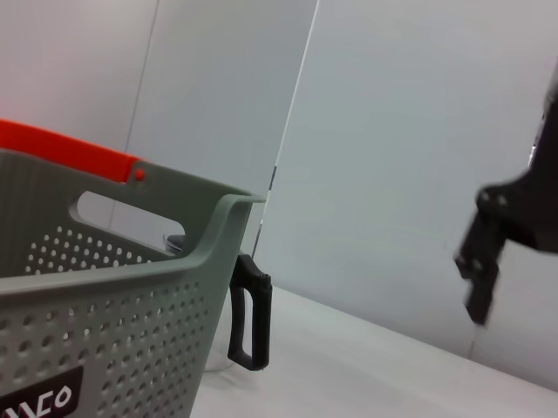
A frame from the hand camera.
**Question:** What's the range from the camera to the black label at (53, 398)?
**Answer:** 0.217 meters

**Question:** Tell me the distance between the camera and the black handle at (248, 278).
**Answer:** 0.502 meters

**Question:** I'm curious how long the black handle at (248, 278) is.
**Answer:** 0.105 meters

